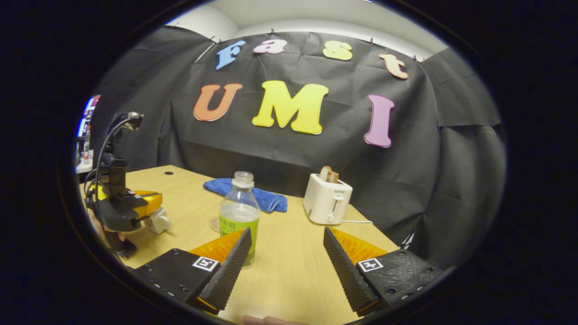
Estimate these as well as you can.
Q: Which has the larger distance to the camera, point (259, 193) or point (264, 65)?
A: point (264, 65)
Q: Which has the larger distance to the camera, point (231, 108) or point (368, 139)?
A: point (231, 108)
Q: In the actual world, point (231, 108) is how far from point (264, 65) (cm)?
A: 36.0
